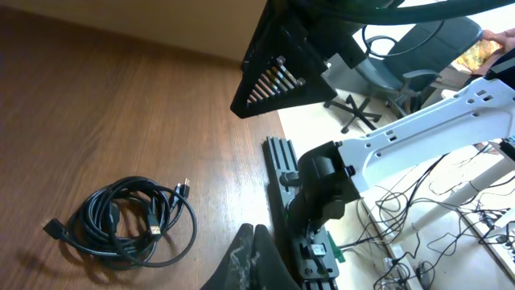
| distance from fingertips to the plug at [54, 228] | 321 millimetres |
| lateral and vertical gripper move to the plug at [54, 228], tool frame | left 238 millimetres / down 148 millimetres |
